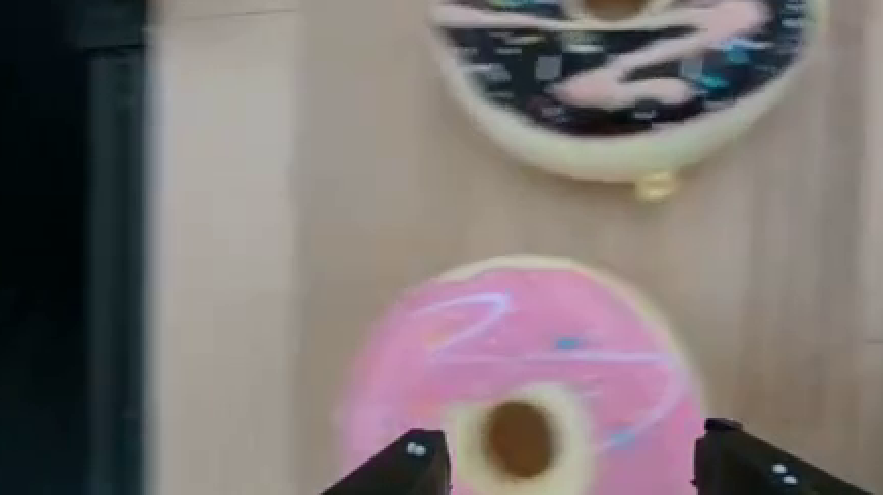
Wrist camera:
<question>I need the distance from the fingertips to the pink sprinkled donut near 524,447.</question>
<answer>31 millimeters from the fingertips.</answer>
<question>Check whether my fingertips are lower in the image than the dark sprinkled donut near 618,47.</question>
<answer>Yes.</answer>
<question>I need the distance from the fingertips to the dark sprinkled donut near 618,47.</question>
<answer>77 millimeters from the fingertips.</answer>
